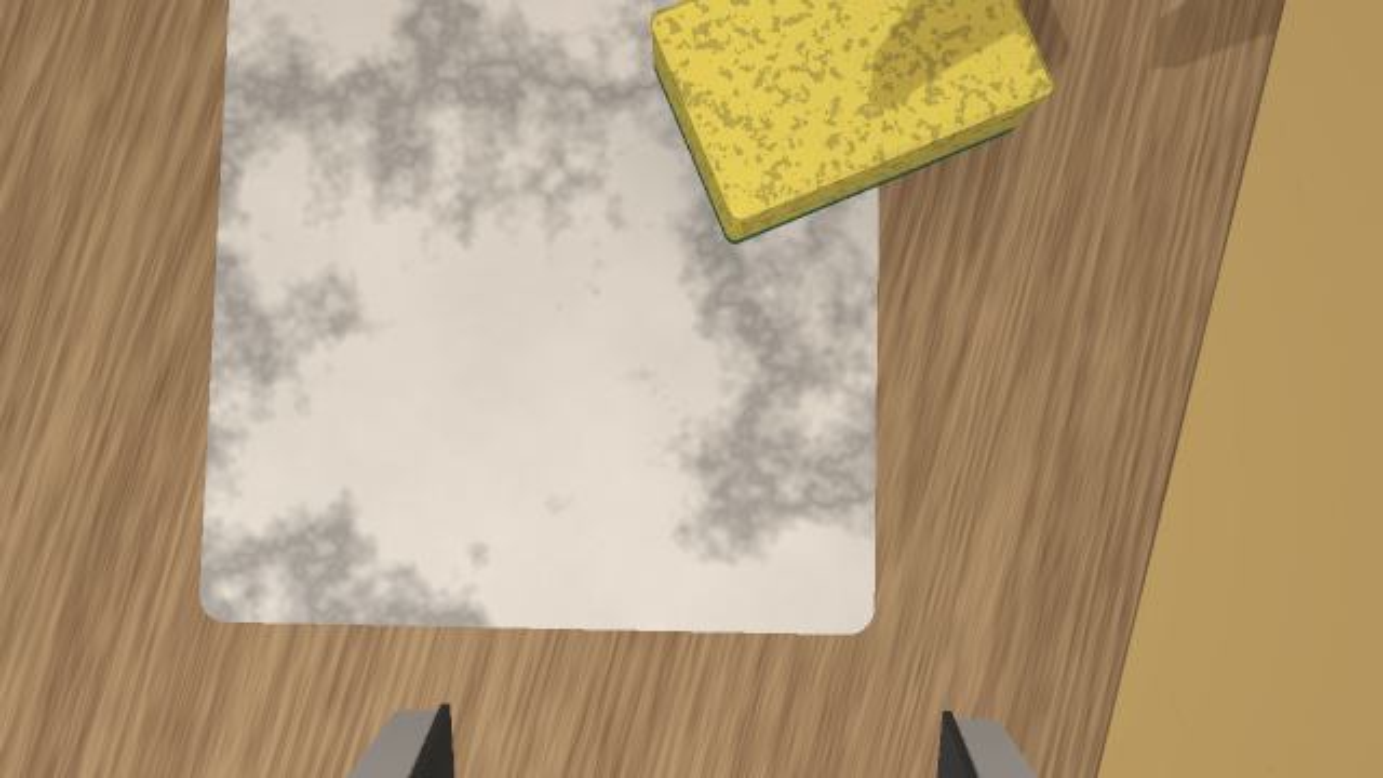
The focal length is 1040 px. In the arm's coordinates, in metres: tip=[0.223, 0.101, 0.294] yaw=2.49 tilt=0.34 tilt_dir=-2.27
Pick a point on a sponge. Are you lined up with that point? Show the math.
Sponge: at (837, 94)
Spot straight below the gripper: (686, 540)
Gap right in the image: about 0.041 m
Gap up in the image: about 0.131 m
Image right, in the arm's axes = (cos(yaw), sin(yaw)) = (cos(2.49), sin(2.49)) = (-0.795, 0.606)
Image up, in the arm's axes = (-sin(yaw), cos(yaw)) = (-0.606, -0.795)
Move = gap right * image right + gap up * image up = 0.041 * (-0.795, 0.606) + 0.131 * (-0.606, -0.795) = (-0.112, -0.079) m
Goal = tip + move = (0.223, 0.101) + (-0.112, -0.079) = (0.111, 0.022) m
Distance to move = sqrt((-0.112)^2 + (-0.079)^2) = 0.137 m
Lined up (within 0.02 m)? 0.137 >= 0.02, so no
